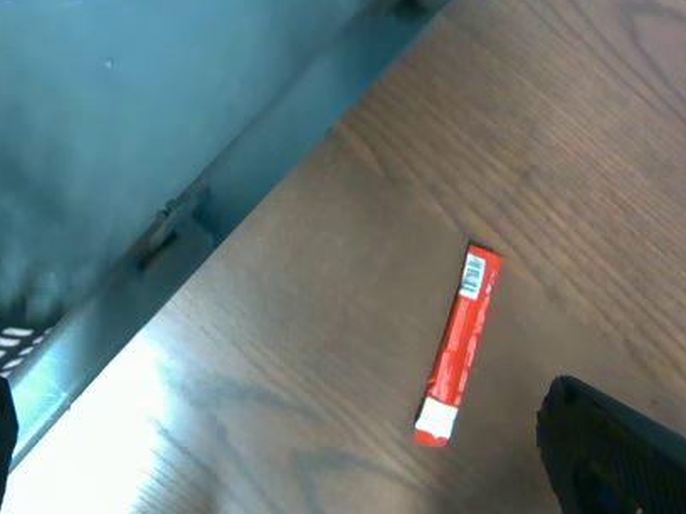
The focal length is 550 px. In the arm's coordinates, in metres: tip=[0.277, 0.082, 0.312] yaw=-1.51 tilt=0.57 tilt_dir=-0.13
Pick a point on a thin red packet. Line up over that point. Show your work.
Thin red packet: at (451, 368)
Spot straight below the gripper: (221, 301)
Offset right in the image ~ 0.180 m
Offset up in the image ~ -0.052 m
Image right, in the arm's axes = (cos(yaw), sin(yaw)) = (cos(-1.51), sin(-1.51)) = (0.061, -0.998)
Image up, in the arm's axes = (-sin(yaw), cos(yaw)) = (0.998, 0.061)
Move = offset right * image right + offset up * image up = 0.180 * (0.061, -0.998) + (-0.052) * (0.998, 0.061) = (-0.041, -0.183) m
New position = tip + move = (0.277, 0.082) + (-0.041, -0.183) = (0.236, -0.101) m
Distance to move = sqrt((-0.041)**2 + (-0.183)**2) = 0.188 m
Lined up before moving (within 0.02 m)? 0.188 >= 0.02, so no
